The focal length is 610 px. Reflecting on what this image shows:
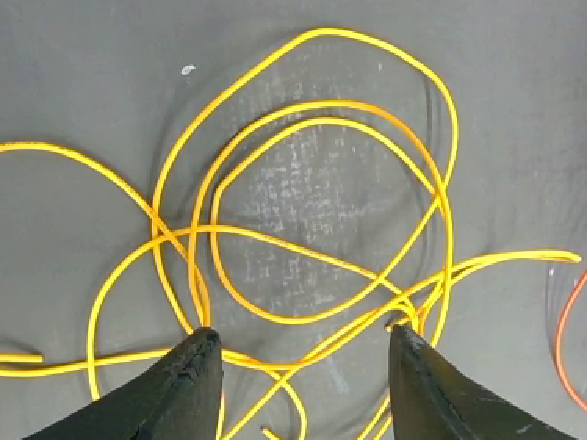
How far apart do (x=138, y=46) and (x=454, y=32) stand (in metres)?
0.106

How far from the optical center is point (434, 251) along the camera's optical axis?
0.227 meters

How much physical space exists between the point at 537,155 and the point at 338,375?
0.372 feet

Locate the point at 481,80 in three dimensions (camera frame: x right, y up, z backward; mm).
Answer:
(66, 49, -219)

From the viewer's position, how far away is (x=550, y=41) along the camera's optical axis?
227mm

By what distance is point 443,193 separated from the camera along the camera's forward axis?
0.220 meters

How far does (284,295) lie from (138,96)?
0.259 feet

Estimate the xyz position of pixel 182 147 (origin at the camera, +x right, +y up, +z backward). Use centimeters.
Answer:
(-3.3, 2.1, -18.4)

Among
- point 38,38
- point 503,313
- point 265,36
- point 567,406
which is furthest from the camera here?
point 567,406

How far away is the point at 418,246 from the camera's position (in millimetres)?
224

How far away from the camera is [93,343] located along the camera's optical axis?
0.602 ft

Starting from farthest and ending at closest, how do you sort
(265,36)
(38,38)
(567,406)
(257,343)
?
(567,406), (257,343), (265,36), (38,38)

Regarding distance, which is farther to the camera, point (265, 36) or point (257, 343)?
point (257, 343)

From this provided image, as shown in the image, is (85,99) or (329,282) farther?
(329,282)

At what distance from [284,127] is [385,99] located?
37 mm

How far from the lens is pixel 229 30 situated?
0.597ft

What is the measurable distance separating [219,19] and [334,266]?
3.46 inches

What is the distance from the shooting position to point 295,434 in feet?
0.721

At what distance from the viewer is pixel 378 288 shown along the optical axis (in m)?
0.220

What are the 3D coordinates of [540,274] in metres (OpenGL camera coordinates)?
(0.102, -0.023, -0.251)

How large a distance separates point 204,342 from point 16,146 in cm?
8.0

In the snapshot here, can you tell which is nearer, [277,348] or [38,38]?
[38,38]

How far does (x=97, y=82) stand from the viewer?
6.73 inches
